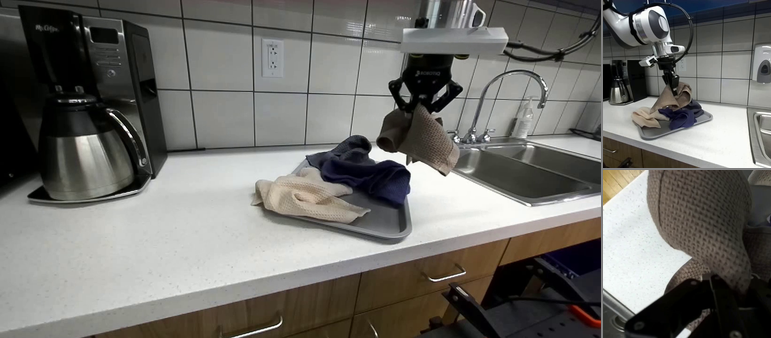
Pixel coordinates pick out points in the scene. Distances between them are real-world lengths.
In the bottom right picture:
distance pixel [606, 205] to pixel [609, 179] ... 982 mm
pixel [689, 216]-to-pixel [643, 242] depth gap ... 249 mm
pixel [609, 179] depth estimate ... 1154 mm
pixel [606, 205] depth ... 335 mm
which nearer pixel [710, 266] vs pixel [639, 301] ... Pixel [710, 266]
pixel [726, 228] depth (from camera) ... 122 mm
